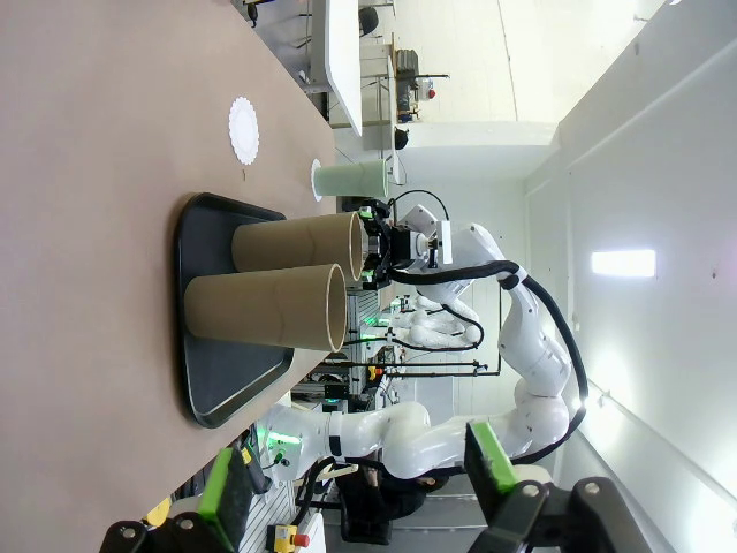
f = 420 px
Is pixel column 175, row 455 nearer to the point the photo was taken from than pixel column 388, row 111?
yep
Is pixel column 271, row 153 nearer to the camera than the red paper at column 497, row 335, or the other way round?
red paper not found
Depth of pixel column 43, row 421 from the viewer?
21.5 cm
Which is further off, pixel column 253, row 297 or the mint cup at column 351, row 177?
the mint cup at column 351, row 177
